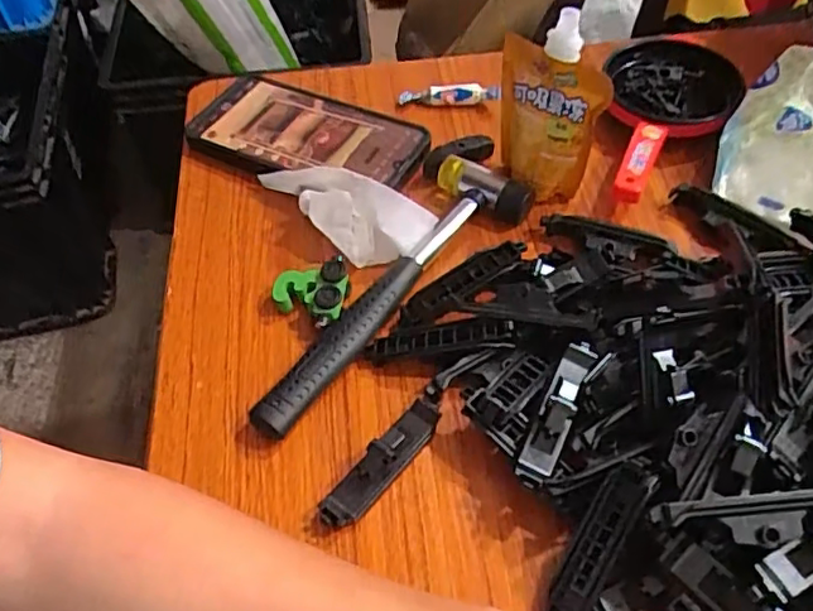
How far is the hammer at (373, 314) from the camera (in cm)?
39.9
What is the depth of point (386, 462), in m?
0.332
